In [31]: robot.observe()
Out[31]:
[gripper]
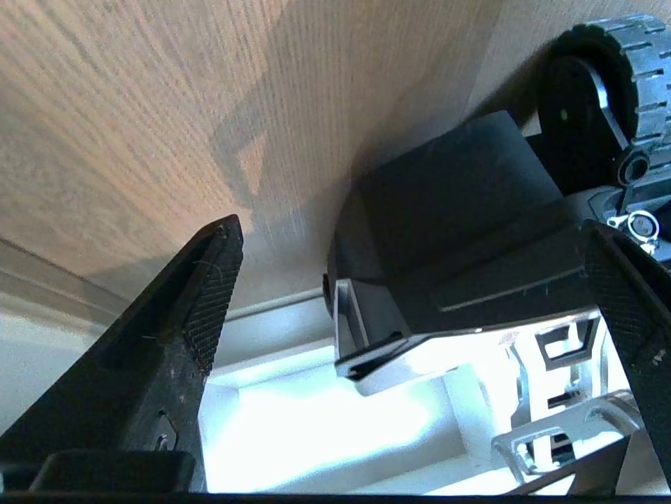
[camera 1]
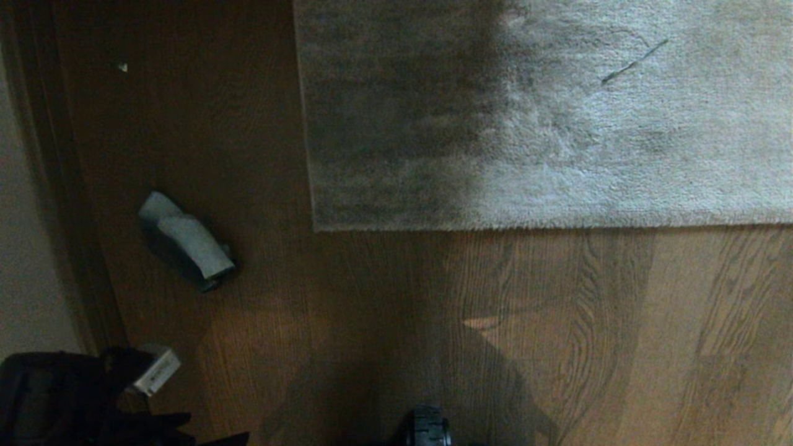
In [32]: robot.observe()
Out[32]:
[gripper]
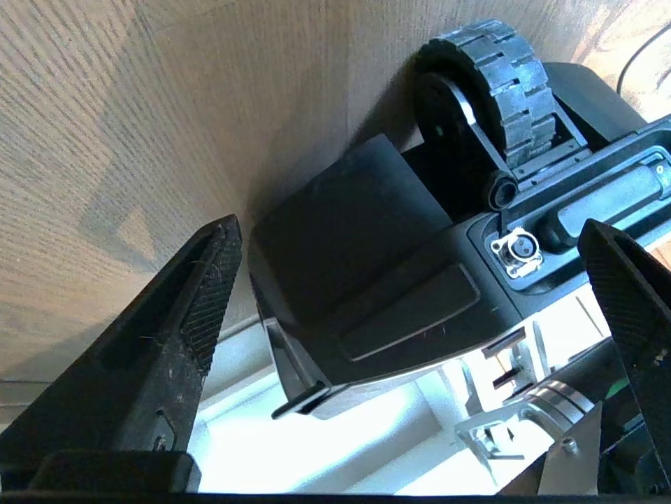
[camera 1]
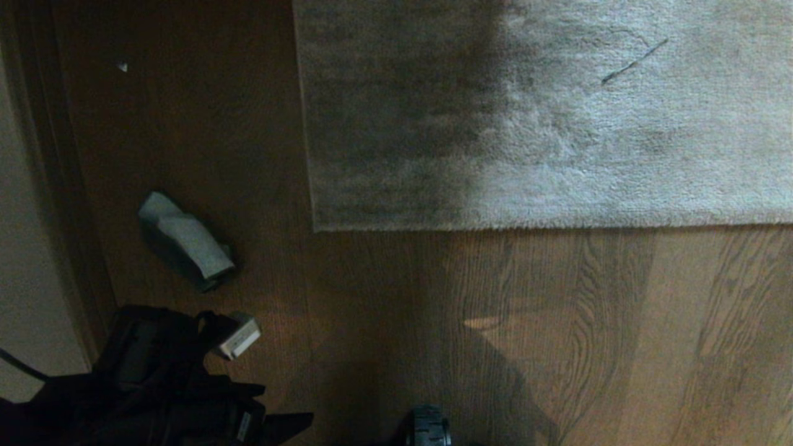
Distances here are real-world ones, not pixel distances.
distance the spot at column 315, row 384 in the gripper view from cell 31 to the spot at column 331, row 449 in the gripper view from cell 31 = 0.165 meters
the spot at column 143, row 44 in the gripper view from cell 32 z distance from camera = 0.269 meters
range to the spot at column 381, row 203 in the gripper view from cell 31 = 0.453 meters
